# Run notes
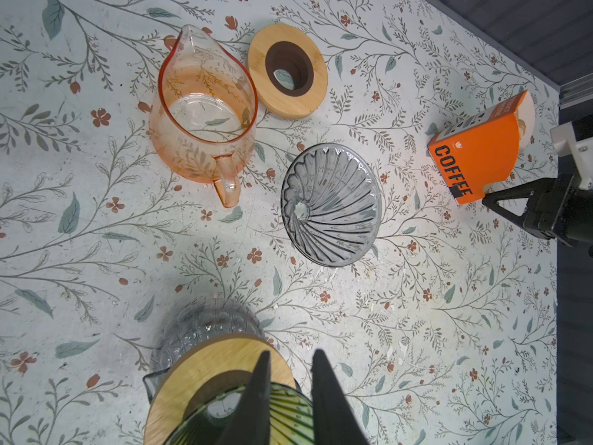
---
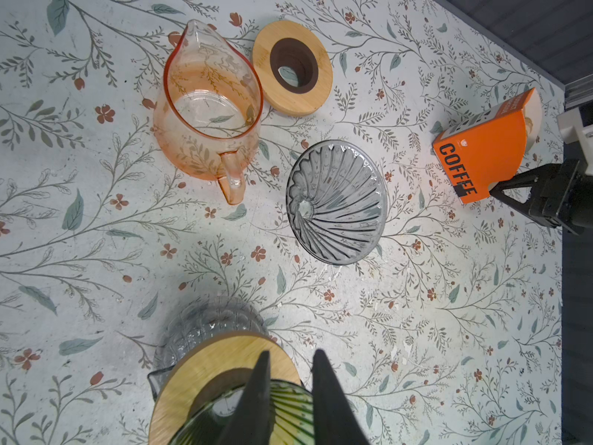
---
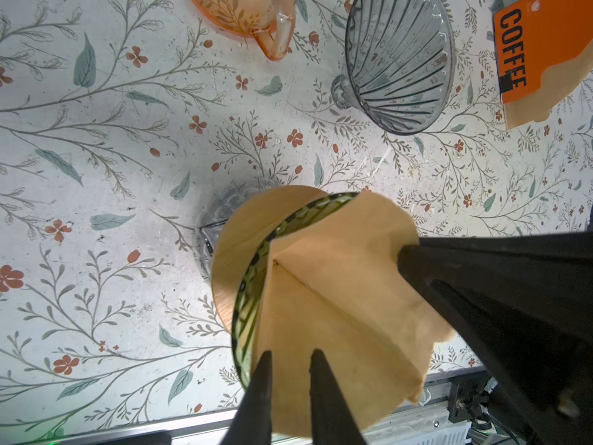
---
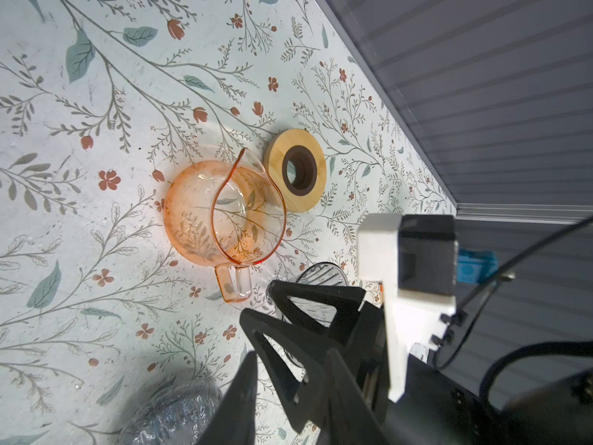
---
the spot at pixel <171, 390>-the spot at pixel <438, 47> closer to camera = spot at pixel <171, 390>
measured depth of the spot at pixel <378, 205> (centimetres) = 50
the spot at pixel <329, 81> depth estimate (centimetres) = 39
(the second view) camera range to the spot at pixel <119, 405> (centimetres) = 23
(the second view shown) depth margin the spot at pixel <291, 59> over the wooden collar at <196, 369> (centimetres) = 14
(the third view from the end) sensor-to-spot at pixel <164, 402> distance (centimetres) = 15
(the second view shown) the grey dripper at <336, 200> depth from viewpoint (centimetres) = 30
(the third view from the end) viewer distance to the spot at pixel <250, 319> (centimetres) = 24
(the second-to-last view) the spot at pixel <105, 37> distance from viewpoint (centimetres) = 19
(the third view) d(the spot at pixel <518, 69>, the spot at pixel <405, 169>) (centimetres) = 21
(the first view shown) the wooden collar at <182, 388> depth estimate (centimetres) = 16
